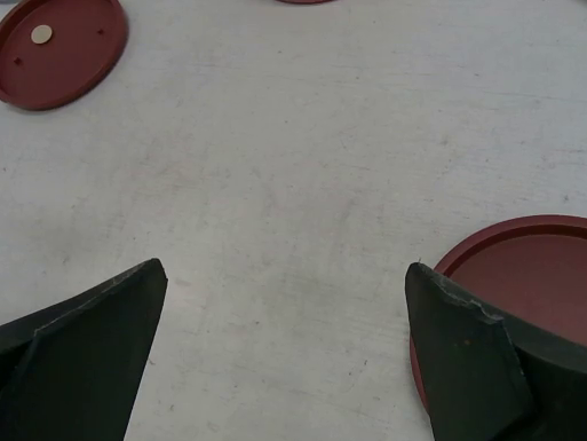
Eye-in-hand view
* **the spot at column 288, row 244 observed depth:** 11.6 inches
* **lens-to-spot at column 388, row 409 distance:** 9.4 inches
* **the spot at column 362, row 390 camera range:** 9.7 inches
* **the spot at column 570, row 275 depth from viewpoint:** 9.2 inches
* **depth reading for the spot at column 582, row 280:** 9.1 inches
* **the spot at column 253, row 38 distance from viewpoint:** 14.9 inches
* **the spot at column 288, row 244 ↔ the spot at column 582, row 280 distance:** 6.6 inches
